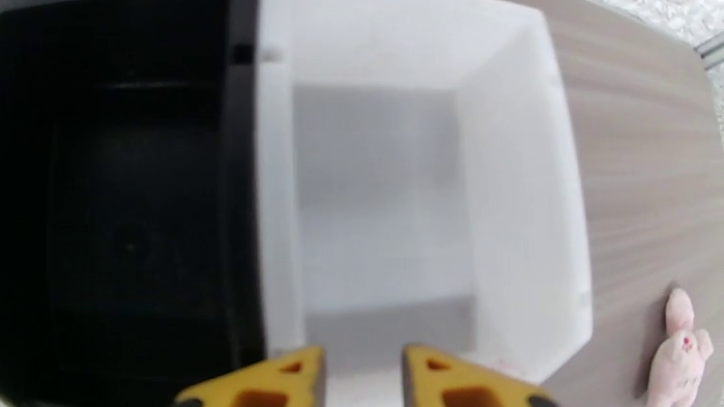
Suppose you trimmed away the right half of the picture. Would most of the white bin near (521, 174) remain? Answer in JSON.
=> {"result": "no"}
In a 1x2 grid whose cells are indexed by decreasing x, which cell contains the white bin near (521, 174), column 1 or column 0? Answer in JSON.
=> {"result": "column 0"}
